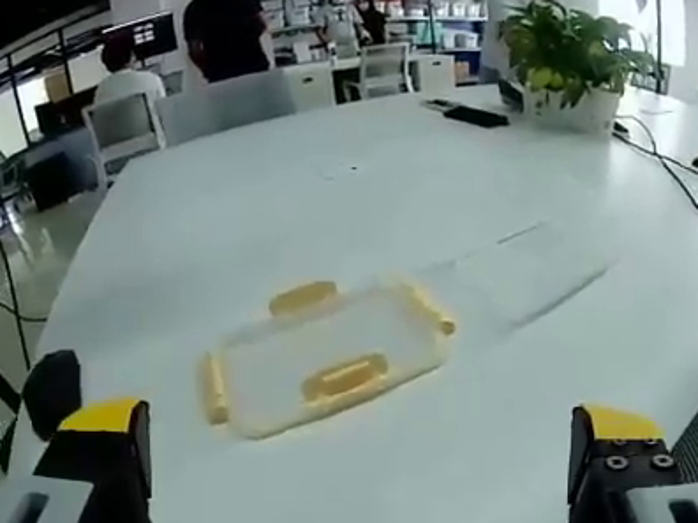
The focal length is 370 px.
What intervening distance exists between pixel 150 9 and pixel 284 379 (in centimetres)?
638.0

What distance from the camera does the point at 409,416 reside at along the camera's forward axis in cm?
23.4

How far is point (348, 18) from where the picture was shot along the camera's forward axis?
431.2 cm

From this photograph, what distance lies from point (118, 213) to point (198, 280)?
0.36 metres

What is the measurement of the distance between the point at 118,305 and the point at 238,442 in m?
0.25

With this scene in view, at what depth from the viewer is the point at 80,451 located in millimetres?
66

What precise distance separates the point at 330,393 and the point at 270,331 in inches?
3.99

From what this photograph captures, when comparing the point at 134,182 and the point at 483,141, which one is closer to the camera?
the point at 483,141

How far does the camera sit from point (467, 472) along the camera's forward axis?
193 mm

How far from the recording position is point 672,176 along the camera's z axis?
489mm

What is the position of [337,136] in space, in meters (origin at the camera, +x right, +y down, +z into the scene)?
(-0.027, -0.282, 0.811)

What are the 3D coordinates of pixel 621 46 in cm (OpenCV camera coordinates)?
(59.5, -46.1, 54.8)

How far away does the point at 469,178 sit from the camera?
1.770 ft

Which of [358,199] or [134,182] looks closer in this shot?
[358,199]

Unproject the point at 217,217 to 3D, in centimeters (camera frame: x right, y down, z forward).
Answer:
(-19.5, -6.3, 52.7)

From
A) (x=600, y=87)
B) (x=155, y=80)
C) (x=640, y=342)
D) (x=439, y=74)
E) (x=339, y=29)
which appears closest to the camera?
(x=640, y=342)

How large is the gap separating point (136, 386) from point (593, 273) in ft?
1.46

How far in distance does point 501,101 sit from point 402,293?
0.95 m

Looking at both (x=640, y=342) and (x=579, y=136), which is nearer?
(x=640, y=342)

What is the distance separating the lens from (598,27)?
1.794 feet

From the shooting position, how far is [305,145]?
2.546 feet

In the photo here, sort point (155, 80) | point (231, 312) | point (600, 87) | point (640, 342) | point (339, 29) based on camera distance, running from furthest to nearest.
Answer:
point (339, 29), point (155, 80), point (600, 87), point (231, 312), point (640, 342)

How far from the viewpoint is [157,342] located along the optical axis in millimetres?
317
